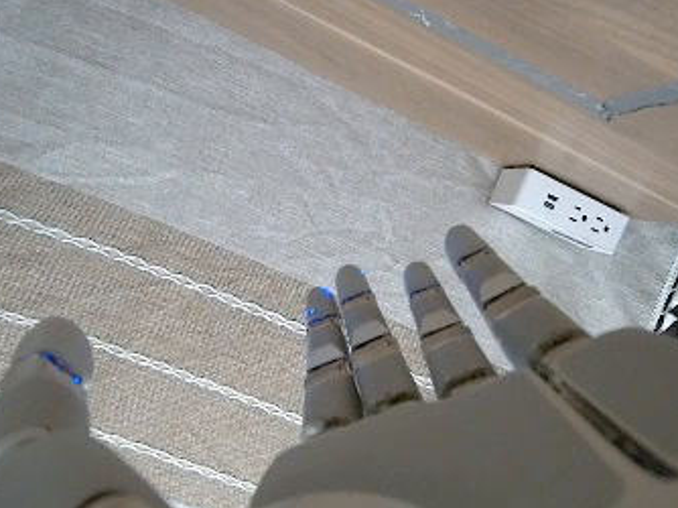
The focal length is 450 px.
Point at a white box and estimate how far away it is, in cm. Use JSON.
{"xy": [563, 216], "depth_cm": 51.9}
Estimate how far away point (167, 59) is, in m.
0.519
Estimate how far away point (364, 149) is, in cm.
55.5
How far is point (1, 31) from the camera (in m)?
0.503
